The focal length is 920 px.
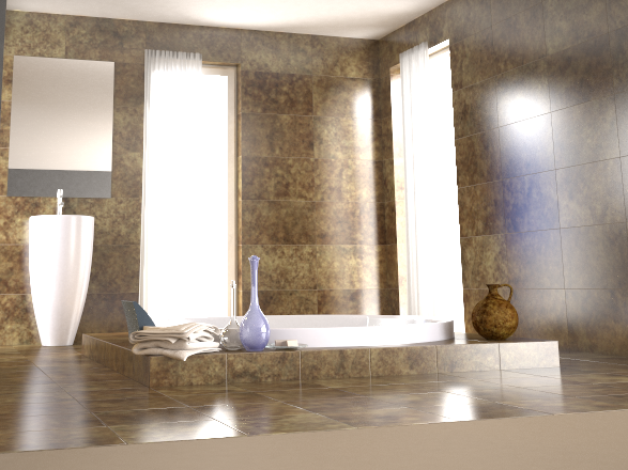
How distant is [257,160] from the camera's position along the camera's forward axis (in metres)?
7.54

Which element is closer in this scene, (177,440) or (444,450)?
(444,450)

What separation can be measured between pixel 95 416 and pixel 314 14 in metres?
4.74

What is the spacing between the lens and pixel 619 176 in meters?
5.20

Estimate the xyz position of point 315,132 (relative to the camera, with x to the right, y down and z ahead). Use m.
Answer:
(0.01, -0.86, 7.74)

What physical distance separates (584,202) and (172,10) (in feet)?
11.2

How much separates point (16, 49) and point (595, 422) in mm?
5394

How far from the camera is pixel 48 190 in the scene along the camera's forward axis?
6906 mm

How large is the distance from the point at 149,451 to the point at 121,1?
4.93 m

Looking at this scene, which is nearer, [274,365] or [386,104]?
[274,365]

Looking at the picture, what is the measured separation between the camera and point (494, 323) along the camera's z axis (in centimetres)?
469

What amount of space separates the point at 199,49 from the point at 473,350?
12.9ft

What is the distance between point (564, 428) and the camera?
2.78 meters

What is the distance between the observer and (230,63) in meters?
7.52

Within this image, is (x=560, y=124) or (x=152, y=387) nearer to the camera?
(x=152, y=387)

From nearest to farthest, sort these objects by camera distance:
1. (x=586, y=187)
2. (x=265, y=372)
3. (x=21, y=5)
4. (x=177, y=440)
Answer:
(x=177, y=440) → (x=265, y=372) → (x=586, y=187) → (x=21, y=5)

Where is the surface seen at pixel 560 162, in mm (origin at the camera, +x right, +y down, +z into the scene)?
(1493, -446, 5693)

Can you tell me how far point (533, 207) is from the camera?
596 centimetres

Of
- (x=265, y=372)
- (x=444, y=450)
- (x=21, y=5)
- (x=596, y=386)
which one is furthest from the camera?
(x=21, y=5)

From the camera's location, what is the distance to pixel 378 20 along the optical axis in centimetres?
740

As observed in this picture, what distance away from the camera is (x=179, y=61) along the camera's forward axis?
7298 millimetres

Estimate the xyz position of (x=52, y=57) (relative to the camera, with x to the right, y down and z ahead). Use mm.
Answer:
(-2020, -1365, 6960)

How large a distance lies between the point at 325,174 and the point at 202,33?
5.11 feet
